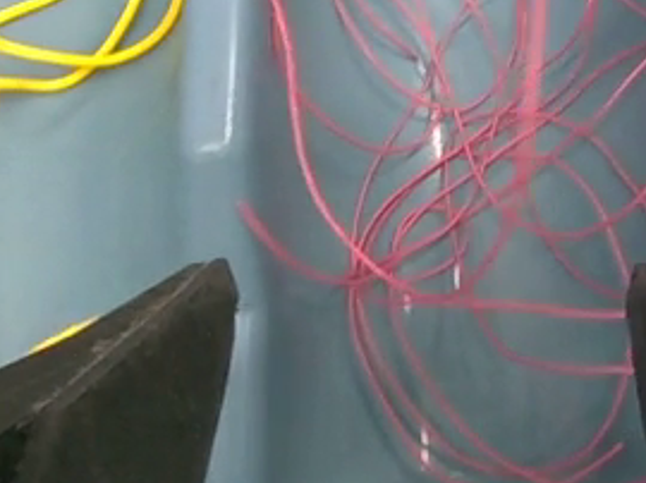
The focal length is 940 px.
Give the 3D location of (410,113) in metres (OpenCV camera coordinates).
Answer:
(0.026, -0.038, 0.274)

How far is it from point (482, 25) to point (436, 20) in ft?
0.046

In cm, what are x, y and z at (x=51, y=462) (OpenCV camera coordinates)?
(-2.5, 2.1, 9.5)

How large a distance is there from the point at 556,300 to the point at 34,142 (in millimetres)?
153

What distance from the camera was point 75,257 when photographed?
267 millimetres

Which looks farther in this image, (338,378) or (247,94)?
(338,378)

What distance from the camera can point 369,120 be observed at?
0.272 m

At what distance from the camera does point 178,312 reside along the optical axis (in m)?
0.131

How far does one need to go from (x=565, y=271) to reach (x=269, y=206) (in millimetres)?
92

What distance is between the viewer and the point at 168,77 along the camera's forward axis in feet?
0.909

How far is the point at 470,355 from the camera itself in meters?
0.260

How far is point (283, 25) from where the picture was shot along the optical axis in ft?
0.818

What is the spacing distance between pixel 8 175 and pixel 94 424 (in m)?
0.183

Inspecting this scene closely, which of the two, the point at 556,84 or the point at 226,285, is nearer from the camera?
the point at 226,285

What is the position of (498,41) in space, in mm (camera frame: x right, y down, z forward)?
(54, -61, 279)

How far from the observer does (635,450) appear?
0.244 meters

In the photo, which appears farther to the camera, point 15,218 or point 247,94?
point 15,218

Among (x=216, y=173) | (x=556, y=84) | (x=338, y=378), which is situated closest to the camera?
(x=216, y=173)

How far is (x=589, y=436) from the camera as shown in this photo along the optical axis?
0.250m

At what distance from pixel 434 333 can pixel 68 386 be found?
0.558ft

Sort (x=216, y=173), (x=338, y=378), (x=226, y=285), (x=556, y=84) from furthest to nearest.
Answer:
(x=556, y=84) → (x=338, y=378) → (x=216, y=173) → (x=226, y=285)

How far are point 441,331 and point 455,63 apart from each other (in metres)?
0.081

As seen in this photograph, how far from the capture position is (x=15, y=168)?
273 millimetres
